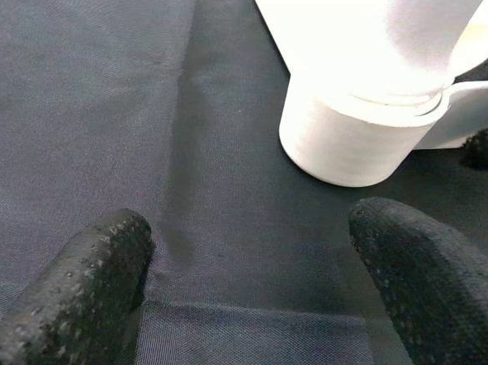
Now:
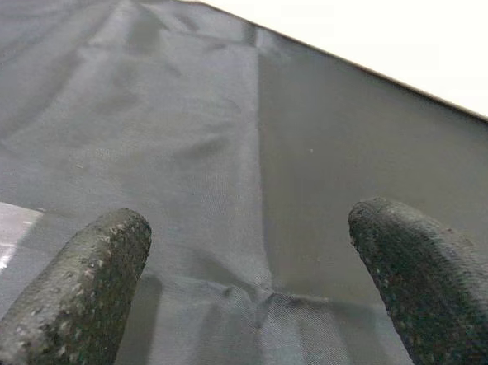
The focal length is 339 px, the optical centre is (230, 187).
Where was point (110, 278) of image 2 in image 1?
on the gripper
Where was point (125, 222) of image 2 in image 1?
on the gripper
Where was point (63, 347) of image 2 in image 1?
on the gripper
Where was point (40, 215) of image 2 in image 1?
out of view
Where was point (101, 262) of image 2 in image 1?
on the gripper
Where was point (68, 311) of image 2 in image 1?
on the gripper
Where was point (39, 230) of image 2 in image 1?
out of view
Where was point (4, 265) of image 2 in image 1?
out of view
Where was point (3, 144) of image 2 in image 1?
out of view
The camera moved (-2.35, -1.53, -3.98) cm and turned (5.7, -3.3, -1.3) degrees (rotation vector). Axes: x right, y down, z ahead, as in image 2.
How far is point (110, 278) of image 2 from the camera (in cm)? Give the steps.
Same point in image 1: it moves with the camera, so can't triangulate
Depth by eye: about 7.1 cm
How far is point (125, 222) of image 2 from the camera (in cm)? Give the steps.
Same point in image 1: it moves with the camera, so can't triangulate
Depth by eye: about 8.5 cm
